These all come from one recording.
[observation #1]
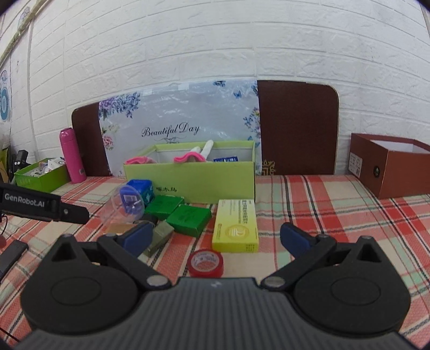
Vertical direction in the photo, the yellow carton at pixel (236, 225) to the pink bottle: up.
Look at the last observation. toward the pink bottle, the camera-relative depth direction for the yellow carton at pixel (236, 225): farther
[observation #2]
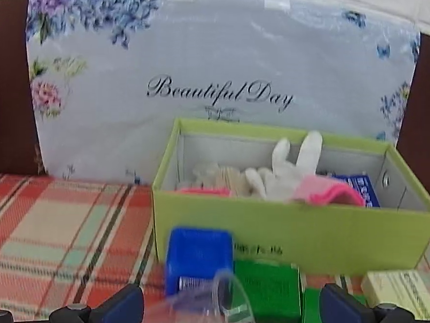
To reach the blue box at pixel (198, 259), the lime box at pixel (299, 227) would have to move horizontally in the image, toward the left.
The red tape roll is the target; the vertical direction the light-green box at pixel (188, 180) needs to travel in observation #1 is down.
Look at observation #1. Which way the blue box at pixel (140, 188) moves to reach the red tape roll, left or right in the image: right.
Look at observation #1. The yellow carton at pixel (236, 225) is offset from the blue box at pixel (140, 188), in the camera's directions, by 0.18m right, 0.05m down and 0.07m back.
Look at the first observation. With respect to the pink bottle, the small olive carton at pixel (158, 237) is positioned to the right in the frame.
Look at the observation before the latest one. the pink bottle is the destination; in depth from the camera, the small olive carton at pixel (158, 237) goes farther
